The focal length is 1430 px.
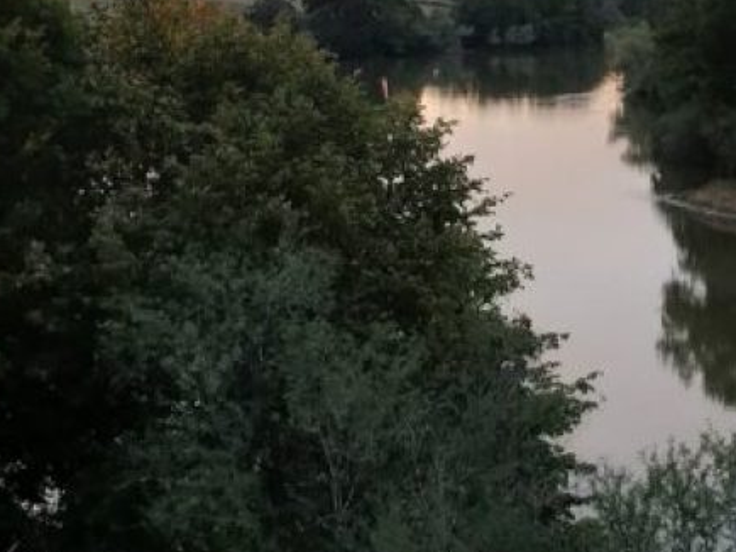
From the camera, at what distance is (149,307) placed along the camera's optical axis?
15.5m

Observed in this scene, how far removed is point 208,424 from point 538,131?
2508 inches

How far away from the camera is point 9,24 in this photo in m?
17.3

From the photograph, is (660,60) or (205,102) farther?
(660,60)

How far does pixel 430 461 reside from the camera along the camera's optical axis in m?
12.6

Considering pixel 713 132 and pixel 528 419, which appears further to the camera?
pixel 713 132

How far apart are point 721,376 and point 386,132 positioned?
49.2 ft

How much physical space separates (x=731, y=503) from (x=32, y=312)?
7.59 metres

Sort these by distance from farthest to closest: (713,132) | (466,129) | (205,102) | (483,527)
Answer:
(466,129) → (713,132) → (205,102) → (483,527)

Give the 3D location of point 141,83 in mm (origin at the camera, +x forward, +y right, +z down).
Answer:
(19678, -3069, -2619)

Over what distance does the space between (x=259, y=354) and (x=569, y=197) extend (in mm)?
42075

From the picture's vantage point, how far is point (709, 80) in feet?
191

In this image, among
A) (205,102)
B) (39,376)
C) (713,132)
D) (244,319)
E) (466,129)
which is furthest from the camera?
(466,129)

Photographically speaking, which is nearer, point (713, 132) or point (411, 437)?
point (411, 437)

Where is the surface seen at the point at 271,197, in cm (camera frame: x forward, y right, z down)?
(1753, -116, -96)

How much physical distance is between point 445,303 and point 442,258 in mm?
729

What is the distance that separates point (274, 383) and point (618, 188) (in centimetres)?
4489

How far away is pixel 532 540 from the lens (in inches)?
421

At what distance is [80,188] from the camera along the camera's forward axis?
1829 centimetres

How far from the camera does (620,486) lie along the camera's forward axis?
11.5 m

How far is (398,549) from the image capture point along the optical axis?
34.5 ft

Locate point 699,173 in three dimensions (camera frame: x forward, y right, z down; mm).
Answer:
(57086, 13415, -4107)

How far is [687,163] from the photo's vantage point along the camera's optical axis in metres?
57.9
